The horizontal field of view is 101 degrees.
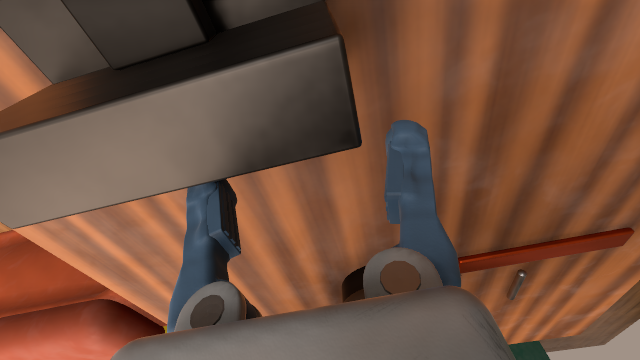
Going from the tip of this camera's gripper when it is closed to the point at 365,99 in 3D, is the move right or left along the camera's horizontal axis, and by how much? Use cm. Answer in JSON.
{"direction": "right", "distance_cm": 3.8}

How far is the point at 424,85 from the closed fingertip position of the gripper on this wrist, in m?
0.112

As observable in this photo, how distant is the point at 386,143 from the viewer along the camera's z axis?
0.109m

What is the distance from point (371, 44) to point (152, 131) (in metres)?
0.131

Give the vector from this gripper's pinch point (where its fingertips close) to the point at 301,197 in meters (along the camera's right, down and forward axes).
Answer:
(-0.010, 0.024, 0.120)

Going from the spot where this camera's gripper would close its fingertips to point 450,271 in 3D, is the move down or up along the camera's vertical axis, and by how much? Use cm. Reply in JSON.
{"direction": "down", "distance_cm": 3.0}

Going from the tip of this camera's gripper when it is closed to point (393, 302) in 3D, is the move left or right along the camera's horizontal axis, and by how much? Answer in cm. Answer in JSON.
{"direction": "right", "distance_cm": 1.9}

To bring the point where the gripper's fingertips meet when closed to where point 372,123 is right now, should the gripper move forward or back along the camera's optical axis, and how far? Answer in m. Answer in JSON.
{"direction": "forward", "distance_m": 0.074}

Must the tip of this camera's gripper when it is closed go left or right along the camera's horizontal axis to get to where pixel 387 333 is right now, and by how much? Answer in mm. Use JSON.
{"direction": "right", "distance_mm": 17}

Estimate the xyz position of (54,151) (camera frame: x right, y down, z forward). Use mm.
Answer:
(-94, -10, 93)

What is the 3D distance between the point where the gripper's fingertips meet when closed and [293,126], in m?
0.033

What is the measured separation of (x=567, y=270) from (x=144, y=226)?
1.709ft

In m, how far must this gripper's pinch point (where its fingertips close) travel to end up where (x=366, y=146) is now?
0.099

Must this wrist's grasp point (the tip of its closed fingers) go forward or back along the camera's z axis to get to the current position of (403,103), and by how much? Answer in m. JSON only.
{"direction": "forward", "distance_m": 0.065}

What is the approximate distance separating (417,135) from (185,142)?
85mm

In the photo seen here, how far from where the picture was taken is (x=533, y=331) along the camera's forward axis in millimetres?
506

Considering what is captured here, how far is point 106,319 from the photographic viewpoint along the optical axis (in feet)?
1.458

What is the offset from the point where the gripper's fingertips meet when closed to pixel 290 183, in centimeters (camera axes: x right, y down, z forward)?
(-1.9, 1.1, 10.8)

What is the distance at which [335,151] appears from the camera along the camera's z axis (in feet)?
0.327

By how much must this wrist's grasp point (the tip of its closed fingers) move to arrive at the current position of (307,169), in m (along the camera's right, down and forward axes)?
(-0.004, -0.001, 0.099)
